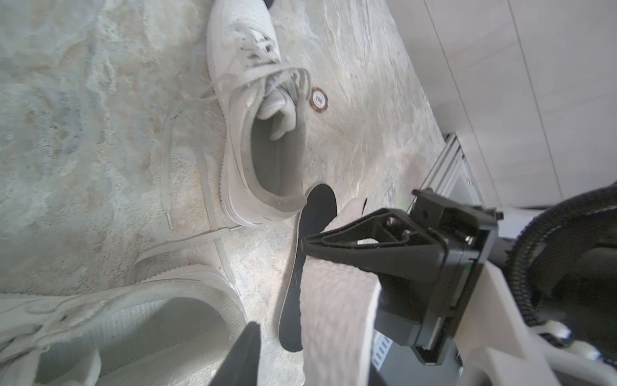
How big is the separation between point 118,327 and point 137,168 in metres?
0.15

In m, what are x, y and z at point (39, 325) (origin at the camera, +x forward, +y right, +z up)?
(0.120, -0.157, -0.072)

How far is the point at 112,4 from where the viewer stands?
0.748 feet

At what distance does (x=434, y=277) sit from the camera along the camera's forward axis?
12.9 cm

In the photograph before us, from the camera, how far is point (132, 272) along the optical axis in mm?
218

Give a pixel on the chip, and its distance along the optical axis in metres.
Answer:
(319, 100), 0.387 metres

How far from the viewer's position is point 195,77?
0.27m

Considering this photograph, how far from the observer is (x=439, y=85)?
60.0 centimetres

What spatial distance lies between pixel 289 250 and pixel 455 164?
0.56 metres

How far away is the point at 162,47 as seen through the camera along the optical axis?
0.25 meters

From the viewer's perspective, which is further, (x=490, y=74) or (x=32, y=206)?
(x=490, y=74)

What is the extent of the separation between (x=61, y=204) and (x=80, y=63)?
5.00 inches

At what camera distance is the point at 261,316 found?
0.965 feet

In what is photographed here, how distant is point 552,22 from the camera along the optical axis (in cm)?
45.1

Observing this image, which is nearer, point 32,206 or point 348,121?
point 32,206

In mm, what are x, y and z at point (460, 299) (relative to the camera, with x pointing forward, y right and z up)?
(136, 89, -59)

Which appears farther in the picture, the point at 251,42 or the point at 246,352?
the point at 251,42

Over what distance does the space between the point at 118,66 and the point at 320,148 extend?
269mm
